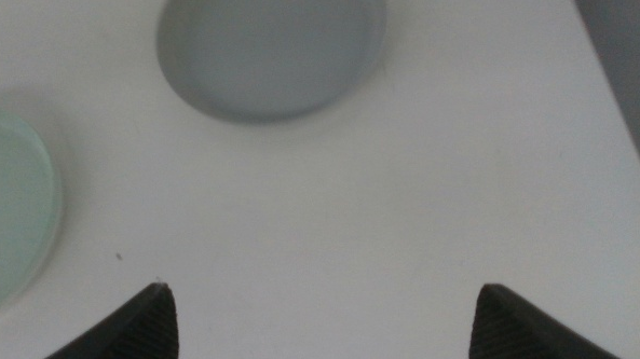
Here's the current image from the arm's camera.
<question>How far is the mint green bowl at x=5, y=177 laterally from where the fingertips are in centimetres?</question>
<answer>Left 23.6 centimetres</answer>
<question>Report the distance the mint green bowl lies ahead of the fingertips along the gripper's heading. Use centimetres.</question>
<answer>26.5 centimetres</answer>
